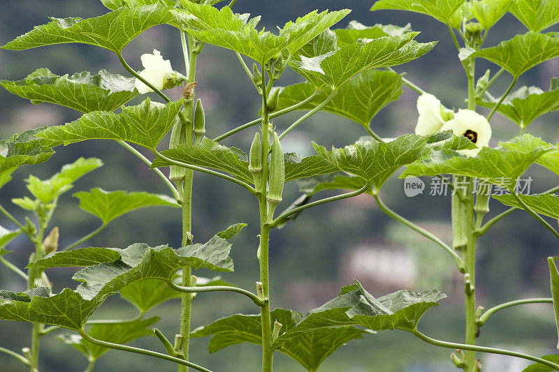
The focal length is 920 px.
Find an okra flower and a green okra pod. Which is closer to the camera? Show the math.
Okra flower: at (157, 73), depth ≈ 141.3 cm
Green okra pod: at (275, 176), depth ≈ 126.6 cm
Compare the depths: 126.6 < 141.3
Answer: green okra pod
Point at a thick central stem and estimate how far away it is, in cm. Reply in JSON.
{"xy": [469, 239], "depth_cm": 158.7}
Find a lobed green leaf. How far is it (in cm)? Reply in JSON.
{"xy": [291, 347], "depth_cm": 145.7}
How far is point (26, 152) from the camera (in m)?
1.31
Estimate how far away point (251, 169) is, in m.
1.28
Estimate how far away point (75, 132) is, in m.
1.25
